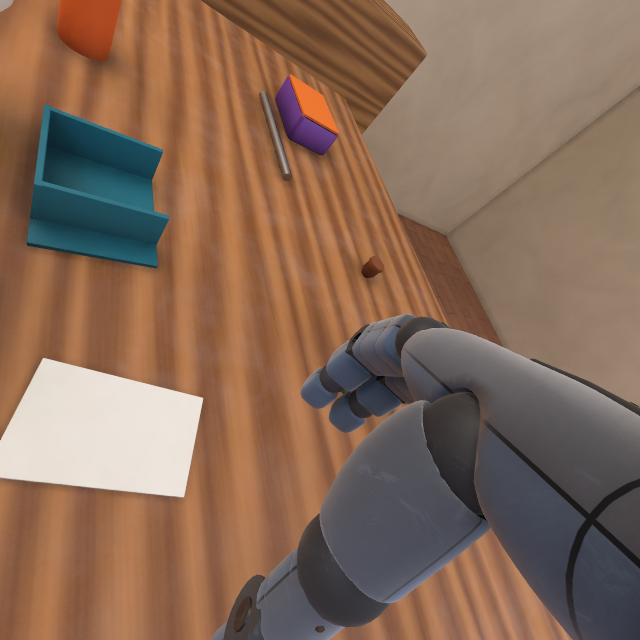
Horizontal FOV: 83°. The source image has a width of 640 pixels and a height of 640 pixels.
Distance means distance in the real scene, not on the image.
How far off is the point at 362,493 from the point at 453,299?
2.879 m

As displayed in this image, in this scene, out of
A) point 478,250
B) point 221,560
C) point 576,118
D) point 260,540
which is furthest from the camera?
point 478,250

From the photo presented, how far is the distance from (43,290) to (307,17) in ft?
3.917

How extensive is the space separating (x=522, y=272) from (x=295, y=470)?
9.954 ft

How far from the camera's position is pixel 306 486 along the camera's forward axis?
336mm

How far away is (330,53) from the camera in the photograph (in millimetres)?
1172

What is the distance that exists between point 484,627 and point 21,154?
2.159ft

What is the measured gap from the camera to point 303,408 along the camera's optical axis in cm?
37.9

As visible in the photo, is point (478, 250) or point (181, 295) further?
point (478, 250)

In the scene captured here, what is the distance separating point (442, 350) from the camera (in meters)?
0.089

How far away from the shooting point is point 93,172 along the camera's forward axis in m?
0.358

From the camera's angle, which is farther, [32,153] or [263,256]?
[263,256]

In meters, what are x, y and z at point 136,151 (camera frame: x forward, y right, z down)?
(0.367, -0.188, -0.173)

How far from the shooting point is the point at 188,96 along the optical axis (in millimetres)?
535

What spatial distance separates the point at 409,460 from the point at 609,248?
3.106 metres

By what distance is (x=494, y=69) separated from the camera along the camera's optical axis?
6.644ft

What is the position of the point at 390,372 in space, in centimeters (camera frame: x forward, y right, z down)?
(13.5, 2.7, 2.0)

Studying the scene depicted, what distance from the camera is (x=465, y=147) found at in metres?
2.487

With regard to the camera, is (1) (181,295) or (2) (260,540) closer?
(2) (260,540)

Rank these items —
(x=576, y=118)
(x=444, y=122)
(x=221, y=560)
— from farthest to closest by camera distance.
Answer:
(x=576, y=118), (x=444, y=122), (x=221, y=560)

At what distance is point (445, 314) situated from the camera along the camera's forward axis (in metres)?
2.539

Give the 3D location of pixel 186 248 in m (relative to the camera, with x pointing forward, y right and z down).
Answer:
(0.389, -0.145, -0.078)

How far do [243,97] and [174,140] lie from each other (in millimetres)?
242
